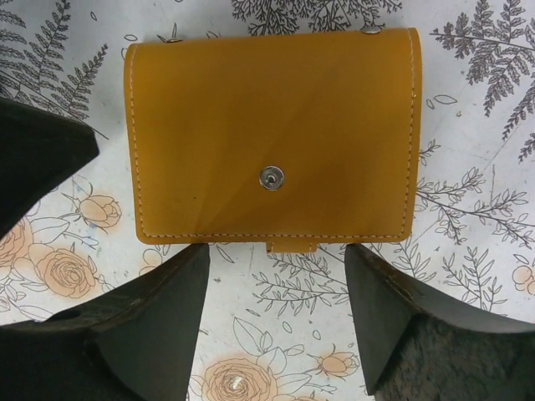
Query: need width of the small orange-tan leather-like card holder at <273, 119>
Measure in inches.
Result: 4.0 in or so.
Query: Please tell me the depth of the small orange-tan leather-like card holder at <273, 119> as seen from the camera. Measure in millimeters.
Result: Roughly 125 mm.
